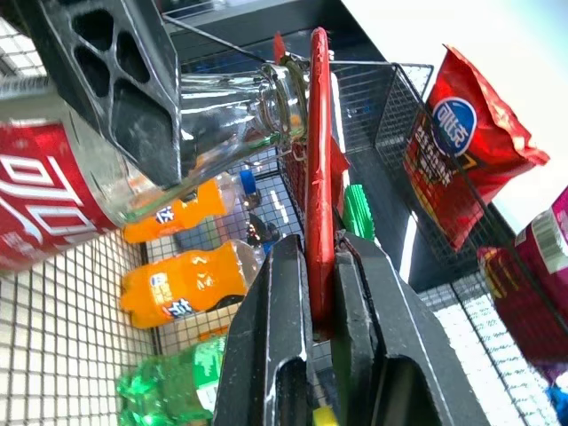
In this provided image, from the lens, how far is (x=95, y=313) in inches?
11.09

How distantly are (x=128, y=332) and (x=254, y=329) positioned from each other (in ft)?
0.998

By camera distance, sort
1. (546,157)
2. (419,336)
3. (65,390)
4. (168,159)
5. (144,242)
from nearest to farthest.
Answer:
(419,336)
(168,159)
(65,390)
(546,157)
(144,242)

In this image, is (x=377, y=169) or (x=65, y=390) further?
(x=377, y=169)

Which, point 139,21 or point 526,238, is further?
point 526,238

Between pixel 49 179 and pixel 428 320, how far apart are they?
0.388 ft

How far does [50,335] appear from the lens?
0.718 feet

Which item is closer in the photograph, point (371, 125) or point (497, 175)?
point (497, 175)

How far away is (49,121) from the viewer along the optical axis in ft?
0.335

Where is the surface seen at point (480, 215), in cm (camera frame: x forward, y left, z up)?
(33.6, -19.5, -0.3)

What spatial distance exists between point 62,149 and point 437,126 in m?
0.339

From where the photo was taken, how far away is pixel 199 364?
10.97 inches

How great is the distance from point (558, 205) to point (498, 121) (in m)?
0.087

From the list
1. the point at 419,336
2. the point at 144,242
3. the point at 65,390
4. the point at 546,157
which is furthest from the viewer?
the point at 144,242

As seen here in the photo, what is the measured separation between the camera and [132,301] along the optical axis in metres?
0.325

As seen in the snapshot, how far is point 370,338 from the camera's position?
0.204ft

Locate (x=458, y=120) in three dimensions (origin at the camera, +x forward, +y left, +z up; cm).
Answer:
(32.5, -16.8, 8.6)

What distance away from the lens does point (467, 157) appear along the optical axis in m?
0.322

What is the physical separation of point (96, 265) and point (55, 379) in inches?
4.45

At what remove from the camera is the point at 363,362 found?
60 millimetres

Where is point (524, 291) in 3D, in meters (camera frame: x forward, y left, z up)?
(0.289, -0.205, -0.067)

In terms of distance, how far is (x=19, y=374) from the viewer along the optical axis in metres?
0.186
